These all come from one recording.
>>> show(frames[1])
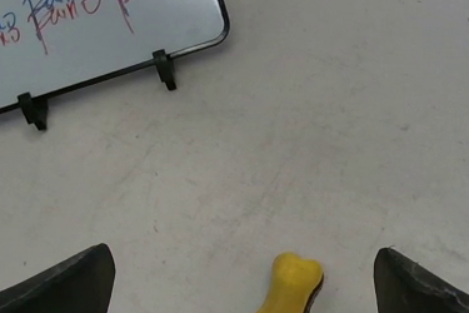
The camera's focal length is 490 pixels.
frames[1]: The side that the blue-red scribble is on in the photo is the left.
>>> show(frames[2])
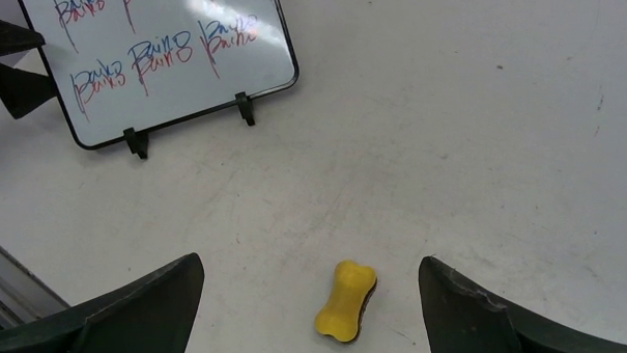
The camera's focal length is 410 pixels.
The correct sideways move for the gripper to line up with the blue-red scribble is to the left.
